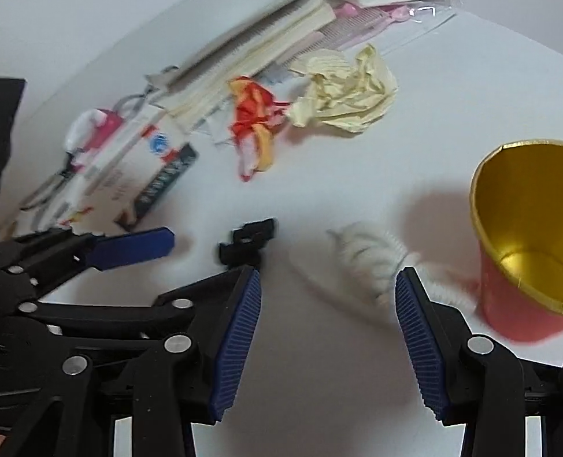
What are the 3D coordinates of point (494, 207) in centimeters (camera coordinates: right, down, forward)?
(8.6, -0.7, 12.6)

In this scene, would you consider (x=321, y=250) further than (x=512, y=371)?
Yes

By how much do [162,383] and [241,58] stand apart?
0.335 meters

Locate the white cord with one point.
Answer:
[370,259]

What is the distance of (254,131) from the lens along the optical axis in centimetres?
26.7

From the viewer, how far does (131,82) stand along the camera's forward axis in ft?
1.404

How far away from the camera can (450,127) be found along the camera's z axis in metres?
0.230

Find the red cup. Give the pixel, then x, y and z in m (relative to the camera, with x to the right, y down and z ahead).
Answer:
[560,236], at (0.120, 0.007, 0.120)

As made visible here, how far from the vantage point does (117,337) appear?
4.10 inches

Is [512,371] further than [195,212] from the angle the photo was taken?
No

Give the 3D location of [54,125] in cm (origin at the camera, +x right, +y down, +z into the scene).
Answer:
(-33.4, -13.5, 42.4)

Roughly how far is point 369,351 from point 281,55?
0.975ft

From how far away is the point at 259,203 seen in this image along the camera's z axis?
264 mm

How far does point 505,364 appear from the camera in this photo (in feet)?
0.214

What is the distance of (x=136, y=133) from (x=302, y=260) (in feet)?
0.596

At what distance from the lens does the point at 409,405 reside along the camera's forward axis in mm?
150

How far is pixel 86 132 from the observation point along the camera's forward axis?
0.395 metres

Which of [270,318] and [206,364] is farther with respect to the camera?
[270,318]
